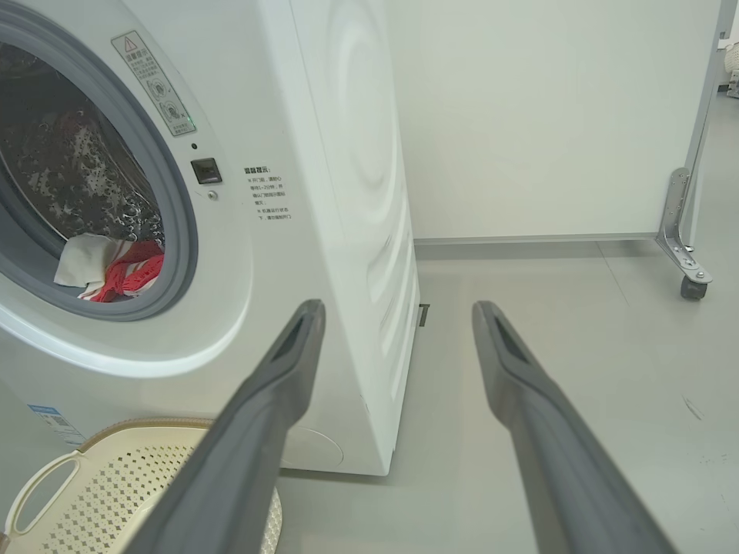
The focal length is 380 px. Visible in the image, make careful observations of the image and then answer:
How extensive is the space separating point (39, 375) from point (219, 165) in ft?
1.564

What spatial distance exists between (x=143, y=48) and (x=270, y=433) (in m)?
0.342

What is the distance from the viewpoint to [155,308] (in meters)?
0.439

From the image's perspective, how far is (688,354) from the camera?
65.2 centimetres

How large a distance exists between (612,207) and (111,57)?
95.2 cm

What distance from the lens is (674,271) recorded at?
0.861 metres

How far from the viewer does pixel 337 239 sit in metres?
0.371

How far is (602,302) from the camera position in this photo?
815mm

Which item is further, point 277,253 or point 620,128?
point 620,128

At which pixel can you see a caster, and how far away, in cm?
(693, 287), 74.9 cm

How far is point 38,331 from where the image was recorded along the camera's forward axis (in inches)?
19.98

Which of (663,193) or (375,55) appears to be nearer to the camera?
(375,55)

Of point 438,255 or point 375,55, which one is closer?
point 375,55

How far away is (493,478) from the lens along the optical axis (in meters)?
0.527

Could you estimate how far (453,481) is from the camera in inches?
20.96

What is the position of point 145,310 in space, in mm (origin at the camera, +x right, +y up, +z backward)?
(-264, -39, -443)

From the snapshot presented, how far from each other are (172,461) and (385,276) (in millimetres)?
425

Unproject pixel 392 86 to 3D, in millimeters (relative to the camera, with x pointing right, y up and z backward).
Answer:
(37, 325, -662)
